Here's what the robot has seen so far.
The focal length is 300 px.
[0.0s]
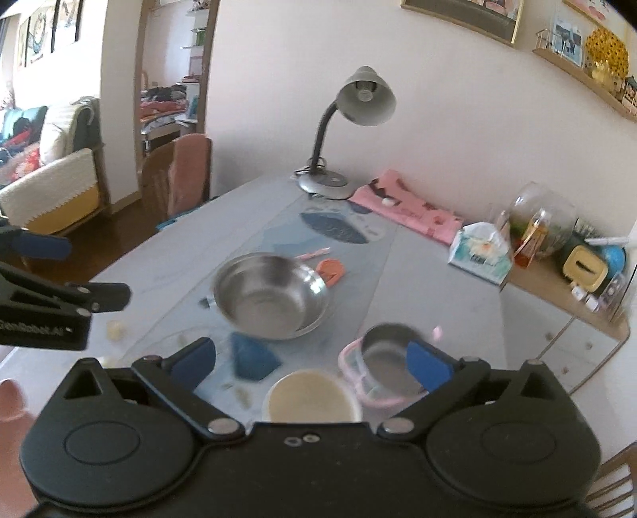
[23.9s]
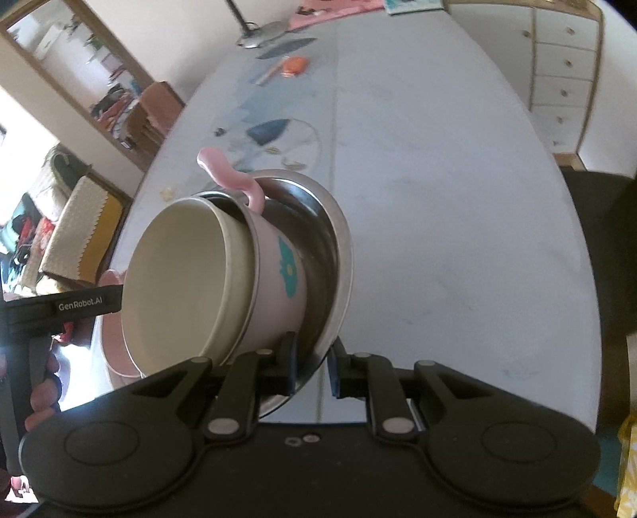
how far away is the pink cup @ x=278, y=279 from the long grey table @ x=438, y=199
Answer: Roughly 25.0 cm.
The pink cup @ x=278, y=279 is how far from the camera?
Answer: Roughly 13.3 cm.
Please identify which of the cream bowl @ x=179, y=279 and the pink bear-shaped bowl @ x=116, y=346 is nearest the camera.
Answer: The cream bowl.
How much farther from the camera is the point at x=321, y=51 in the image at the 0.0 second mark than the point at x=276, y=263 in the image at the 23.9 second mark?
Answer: 70.1 cm.
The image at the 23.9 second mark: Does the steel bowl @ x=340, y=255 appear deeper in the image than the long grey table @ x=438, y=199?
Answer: No.
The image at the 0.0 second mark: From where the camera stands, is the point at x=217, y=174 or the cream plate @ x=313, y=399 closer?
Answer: The cream plate @ x=313, y=399.
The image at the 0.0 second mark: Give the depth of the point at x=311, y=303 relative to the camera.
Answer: Roughly 48.8 cm.
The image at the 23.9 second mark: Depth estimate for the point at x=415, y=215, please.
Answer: Roughly 30.9 cm.
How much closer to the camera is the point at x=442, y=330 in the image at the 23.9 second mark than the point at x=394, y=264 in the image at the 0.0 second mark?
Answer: 42.0 cm.
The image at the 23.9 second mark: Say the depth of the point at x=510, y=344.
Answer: Roughly 21.8 cm.
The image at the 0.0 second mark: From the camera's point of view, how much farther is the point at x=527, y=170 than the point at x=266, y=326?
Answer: Roughly 30.3 cm.
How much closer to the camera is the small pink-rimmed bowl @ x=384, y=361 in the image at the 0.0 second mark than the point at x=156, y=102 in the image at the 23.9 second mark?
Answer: 64.1 cm.
